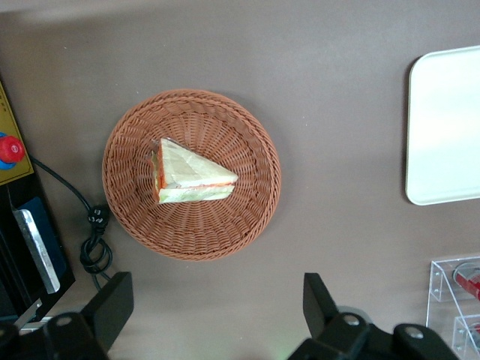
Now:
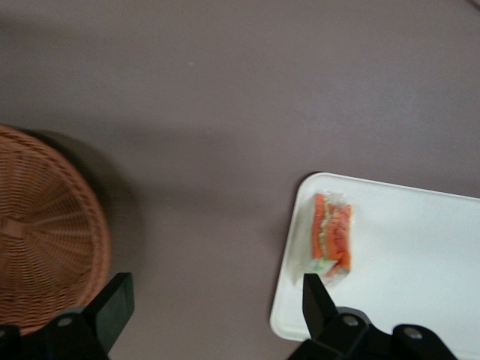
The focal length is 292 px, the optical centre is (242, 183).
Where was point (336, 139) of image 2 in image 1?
[432, 22]
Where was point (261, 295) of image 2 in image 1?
[393, 176]
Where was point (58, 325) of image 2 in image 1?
on the gripper
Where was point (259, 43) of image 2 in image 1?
out of view
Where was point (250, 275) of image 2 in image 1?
[382, 161]
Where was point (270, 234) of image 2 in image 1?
[391, 121]
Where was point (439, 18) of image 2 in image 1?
out of view
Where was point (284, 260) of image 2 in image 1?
[407, 139]
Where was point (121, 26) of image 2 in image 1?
out of view
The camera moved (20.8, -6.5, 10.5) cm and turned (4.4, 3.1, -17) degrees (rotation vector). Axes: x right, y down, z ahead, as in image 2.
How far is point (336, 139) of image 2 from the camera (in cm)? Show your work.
Same point in image 1: (432, 22)
Lens distortion: small
Corrected for the turn = (432, 22) rotated by (-4.4, -3.1, 17) degrees = (438, 110)
Disparity in x = 438 - 336 = 102 px
Pixels from centre = 438 - 242 = 196 px
Depth = (focal length · move right - pixels from centre · move ahead) / disparity = (292 · 20.8 - 196 · 10.5) / 102 = (6073.6 - 2058) / 102 = 4015.6 / 102 = 39.4 cm
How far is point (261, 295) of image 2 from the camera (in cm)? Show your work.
Same point in image 1: (393, 176)
Lens distortion: small
Corrected for the turn = (393, 176) rotated by (-4.4, -3.1, 17) degrees = (367, 239)
Disparity in x = 367 - 261 = 106 px
Pixels from centre = 367 - 242 = 125 px
Depth = (focal length · move right - pixels from centre · move ahead) / disparity = (292 · 20.8 - 125 · 10.5) / 106 = (6073.6 - 1312.5) / 106 = 4761.1 / 106 = 44.9 cm
